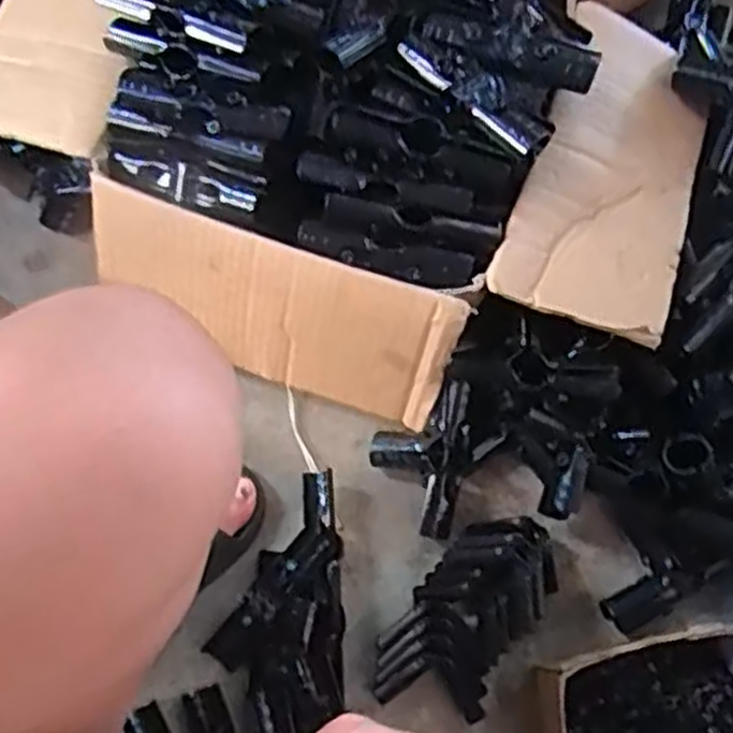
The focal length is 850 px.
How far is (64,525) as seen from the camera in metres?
0.282

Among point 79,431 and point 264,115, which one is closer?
point 79,431

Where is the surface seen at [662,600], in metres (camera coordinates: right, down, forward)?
(0.236, 0.187, 0.658)

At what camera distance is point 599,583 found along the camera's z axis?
0.685 metres

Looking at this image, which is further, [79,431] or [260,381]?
[260,381]

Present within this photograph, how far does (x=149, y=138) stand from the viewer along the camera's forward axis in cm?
65.4

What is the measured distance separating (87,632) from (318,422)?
0.429 meters

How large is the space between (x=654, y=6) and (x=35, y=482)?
28.39 inches

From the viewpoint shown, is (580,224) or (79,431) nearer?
(79,431)

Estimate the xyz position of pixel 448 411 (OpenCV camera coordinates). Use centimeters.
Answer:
(6.5, 3.7, 67.3)

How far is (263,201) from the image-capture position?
2.095 ft

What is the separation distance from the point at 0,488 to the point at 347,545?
438 millimetres

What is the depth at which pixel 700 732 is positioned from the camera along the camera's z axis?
0.603m

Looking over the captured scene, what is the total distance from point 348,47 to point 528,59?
130 millimetres

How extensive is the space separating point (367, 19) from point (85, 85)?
0.221 m

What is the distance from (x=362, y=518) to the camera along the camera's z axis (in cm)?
69.8

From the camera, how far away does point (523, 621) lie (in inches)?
25.47

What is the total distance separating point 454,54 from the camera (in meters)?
0.618

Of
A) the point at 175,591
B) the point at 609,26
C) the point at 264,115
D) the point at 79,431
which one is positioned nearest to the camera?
the point at 79,431

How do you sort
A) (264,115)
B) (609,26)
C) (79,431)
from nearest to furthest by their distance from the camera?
1. (79,431)
2. (264,115)
3. (609,26)

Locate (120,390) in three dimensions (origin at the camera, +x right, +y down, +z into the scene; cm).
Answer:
(-8.3, 0.9, 28.6)

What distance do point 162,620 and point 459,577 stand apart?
35.3 centimetres

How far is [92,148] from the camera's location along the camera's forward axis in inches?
26.15
